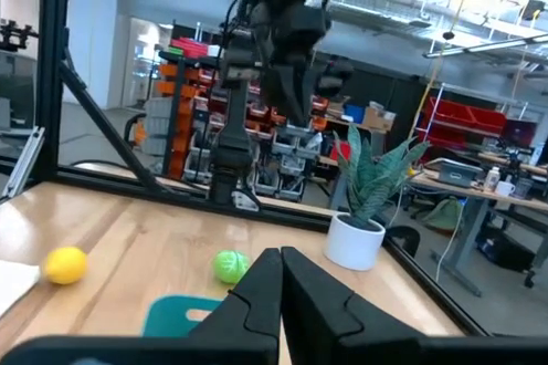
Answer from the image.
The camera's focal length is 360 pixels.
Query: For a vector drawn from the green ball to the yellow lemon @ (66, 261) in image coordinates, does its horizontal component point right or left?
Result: left
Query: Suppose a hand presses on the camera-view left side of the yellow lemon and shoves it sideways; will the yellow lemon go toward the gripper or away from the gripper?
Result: toward the gripper
